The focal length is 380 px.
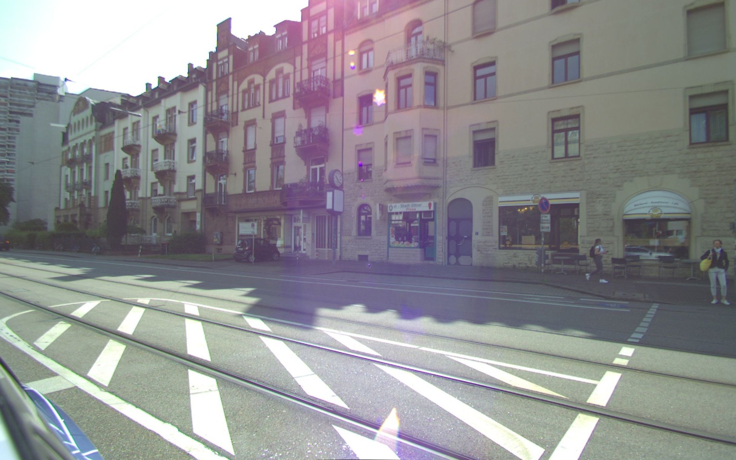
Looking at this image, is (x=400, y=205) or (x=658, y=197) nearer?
(x=658, y=197)

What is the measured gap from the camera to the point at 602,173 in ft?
54.8

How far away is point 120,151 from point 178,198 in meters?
15.9

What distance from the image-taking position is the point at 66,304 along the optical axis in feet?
27.6

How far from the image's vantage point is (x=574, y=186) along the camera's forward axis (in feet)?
56.8

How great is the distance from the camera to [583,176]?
674 inches

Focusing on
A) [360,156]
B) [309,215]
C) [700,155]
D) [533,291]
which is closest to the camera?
[533,291]

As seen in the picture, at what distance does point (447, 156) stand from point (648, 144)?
890 centimetres

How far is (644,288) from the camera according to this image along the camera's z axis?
42.1ft

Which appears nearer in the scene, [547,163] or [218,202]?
[547,163]

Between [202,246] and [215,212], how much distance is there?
335 cm

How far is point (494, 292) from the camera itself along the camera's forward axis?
43.5 feet

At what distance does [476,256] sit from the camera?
65.1 feet

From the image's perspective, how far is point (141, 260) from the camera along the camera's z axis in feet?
91.2

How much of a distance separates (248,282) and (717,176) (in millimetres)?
18181

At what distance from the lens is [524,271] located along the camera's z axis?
717 inches

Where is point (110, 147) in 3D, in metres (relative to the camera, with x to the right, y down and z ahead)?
(-32.13, -10.16, 48.90)

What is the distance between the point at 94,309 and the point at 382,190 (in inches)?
682

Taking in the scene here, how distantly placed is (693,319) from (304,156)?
23236mm

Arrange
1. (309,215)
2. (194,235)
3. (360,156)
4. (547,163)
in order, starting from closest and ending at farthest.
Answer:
(547,163)
(360,156)
(309,215)
(194,235)

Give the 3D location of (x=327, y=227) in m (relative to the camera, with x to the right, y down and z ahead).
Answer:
(-2.40, -0.10, 26.42)

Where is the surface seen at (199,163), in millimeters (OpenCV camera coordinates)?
(-15047, -5820, 35404)

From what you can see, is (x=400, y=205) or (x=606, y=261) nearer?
(x=606, y=261)
